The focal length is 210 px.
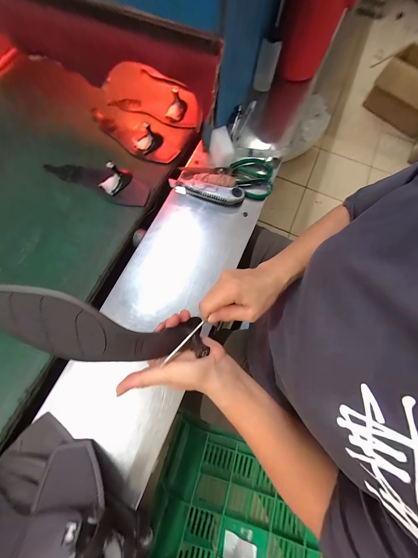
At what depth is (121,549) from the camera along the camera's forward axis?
248mm

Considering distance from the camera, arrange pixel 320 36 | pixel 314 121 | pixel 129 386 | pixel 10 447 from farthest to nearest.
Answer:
pixel 314 121 > pixel 320 36 > pixel 10 447 > pixel 129 386

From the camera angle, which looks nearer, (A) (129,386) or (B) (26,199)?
(A) (129,386)

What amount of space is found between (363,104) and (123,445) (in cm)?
272.5

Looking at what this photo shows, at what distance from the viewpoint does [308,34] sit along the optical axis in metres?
0.470

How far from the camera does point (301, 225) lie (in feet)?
6.074

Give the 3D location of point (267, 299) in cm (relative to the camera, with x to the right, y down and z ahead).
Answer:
(7.8, 2.8, 27.9)

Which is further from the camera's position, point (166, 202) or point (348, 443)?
point (166, 202)

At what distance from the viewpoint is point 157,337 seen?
0.240 m

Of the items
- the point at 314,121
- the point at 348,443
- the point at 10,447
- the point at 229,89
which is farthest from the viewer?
the point at 314,121

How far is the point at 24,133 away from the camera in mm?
516

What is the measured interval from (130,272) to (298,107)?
31.36 inches

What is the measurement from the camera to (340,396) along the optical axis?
0.576ft

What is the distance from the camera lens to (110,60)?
43.5 cm

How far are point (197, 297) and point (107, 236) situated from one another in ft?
0.769

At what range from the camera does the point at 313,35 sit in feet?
1.597

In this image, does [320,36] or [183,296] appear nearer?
[183,296]

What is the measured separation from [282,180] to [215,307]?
1481mm

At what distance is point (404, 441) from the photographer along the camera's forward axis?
0.138m

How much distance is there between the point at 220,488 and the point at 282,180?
160.7 cm

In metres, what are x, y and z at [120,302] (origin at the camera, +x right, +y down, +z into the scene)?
(-0.160, 0.043, 0.375)

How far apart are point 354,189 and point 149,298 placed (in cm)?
206.8

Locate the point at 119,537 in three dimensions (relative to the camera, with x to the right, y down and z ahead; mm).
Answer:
(-110, 316, 255)
